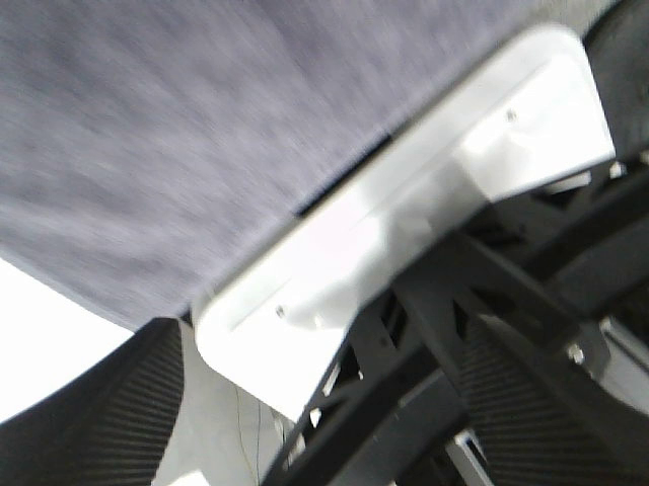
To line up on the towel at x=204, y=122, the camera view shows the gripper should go up.
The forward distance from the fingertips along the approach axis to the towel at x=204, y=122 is 9 cm.
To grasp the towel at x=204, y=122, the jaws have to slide left.
